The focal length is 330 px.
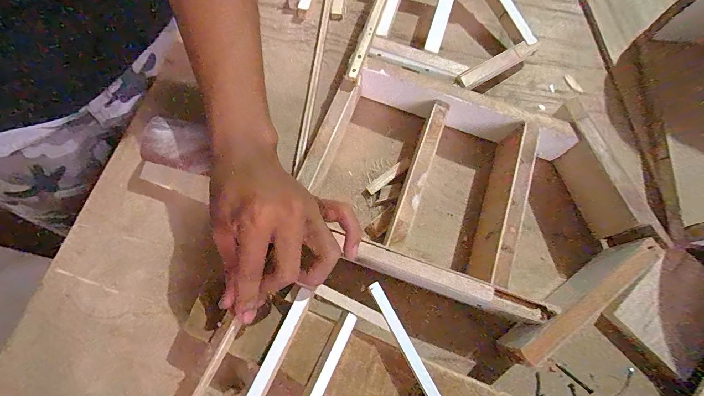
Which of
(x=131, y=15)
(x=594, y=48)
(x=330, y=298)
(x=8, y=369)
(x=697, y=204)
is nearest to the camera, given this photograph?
(x=330, y=298)

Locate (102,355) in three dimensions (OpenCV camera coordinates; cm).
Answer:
(-24.3, 15.4, 32.3)

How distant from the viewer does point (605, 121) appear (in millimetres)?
424

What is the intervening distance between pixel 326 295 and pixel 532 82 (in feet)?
1.210

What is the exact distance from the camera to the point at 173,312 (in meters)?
0.338

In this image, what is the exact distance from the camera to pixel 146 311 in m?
0.337

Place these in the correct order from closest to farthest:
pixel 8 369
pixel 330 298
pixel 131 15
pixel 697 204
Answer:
pixel 330 298, pixel 8 369, pixel 131 15, pixel 697 204

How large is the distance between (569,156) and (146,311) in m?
0.476

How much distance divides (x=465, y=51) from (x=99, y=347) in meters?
0.542

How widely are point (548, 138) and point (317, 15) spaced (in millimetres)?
337

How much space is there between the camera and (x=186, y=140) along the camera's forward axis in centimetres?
34.1

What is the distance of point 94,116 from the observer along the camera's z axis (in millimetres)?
411

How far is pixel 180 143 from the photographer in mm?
341

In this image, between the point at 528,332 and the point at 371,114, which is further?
the point at 371,114

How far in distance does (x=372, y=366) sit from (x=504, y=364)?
4.99 inches

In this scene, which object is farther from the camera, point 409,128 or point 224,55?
point 409,128

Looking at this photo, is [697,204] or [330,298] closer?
[330,298]

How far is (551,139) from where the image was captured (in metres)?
0.368

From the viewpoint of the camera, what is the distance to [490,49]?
450 millimetres

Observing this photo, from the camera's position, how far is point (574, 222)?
394 millimetres

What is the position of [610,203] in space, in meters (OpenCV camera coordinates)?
(0.271, 0.006, 0.349)

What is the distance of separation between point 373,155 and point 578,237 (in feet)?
0.860

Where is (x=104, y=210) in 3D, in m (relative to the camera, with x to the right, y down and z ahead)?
(-0.277, 0.014, 0.373)
